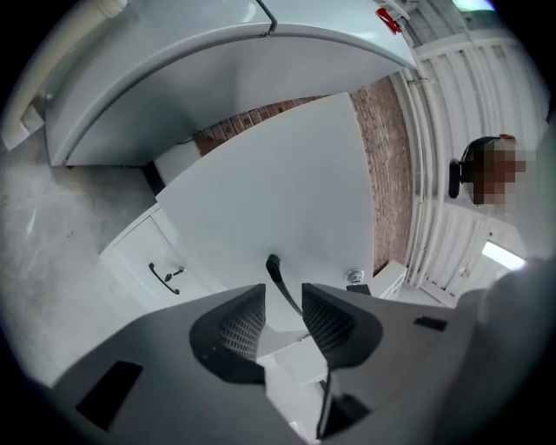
Operator: I want to know how far the surface at 379,227 is from the camera. Answer in m. No need to be exact.
Robot: That's 1.3 metres.
Operator: Which one is farther, camera-wise: the surface at 390,282 or the surface at 363,122?
Robot: I think the surface at 390,282.
Operator: depth of the surface at 393,217
Answer in m. No need to be exact.
Robot: Close to 1.3 metres.
Operator: Looking at this photo, is the surface at 234,110 or the surface at 386,240 farther from where the picture was taken?
Robot: Probably the surface at 386,240.
Operator: Could you estimate how far the surface at 390,275 is from the camera, in m? No need to be exact.
Robot: I'd say 1.4 metres.
Operator: If you measured straight from the surface at 386,240 to the surface at 390,275 with a ruler, what would you get, in m? No need to be exact.
Robot: Just about 0.5 metres.
Operator: Estimate how far the surface at 363,122 lies from the surface at 234,110 in the physical scene. Answer in m. No need to be exact.
Robot: Best guess: 1.0 metres.
Operator: what is distance between the surface at 393,217 and the surface at 379,227
Answer in m. No need to be exact.
Robot: Approximately 0.3 metres.
